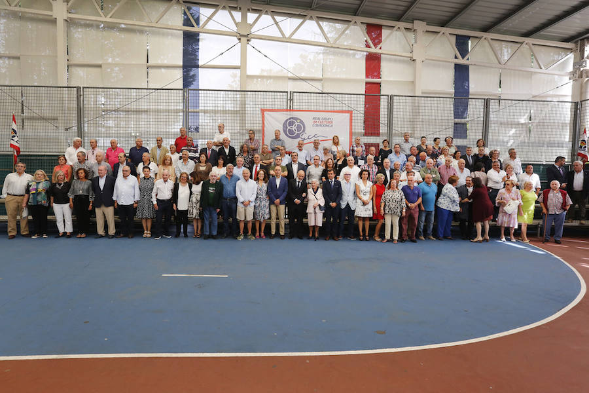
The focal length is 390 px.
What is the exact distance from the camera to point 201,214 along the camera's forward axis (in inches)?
375

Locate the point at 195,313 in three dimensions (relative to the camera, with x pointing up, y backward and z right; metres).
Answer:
(-1.40, -4.69, -1.19)

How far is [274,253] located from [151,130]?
6282 millimetres

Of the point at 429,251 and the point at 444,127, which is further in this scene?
the point at 444,127

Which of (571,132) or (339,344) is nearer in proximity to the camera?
(339,344)

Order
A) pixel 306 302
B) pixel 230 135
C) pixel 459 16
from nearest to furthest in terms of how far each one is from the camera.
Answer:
1. pixel 306 302
2. pixel 230 135
3. pixel 459 16

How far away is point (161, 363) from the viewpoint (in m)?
3.51

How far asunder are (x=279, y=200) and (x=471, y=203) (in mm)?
4965

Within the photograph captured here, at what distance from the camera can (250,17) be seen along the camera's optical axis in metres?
15.2

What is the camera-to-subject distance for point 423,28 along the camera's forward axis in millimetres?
15836

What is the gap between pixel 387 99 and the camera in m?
12.2

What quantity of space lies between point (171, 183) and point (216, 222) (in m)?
1.44

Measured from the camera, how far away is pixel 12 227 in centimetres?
941

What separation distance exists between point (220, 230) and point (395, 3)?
35.7 ft

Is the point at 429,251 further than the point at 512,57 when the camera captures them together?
No

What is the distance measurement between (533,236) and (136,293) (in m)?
10.5

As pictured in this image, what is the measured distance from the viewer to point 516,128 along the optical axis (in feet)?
50.0

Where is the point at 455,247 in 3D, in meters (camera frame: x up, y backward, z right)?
(-1.17, -9.02, 3.73)

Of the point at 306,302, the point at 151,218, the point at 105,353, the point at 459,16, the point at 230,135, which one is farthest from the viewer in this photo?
the point at 459,16

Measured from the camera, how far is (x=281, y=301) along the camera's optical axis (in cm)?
515

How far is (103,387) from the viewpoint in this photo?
314 centimetres

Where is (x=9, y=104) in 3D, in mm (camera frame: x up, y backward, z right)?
(2905, -12344, -9005)

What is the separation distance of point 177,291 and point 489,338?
396cm
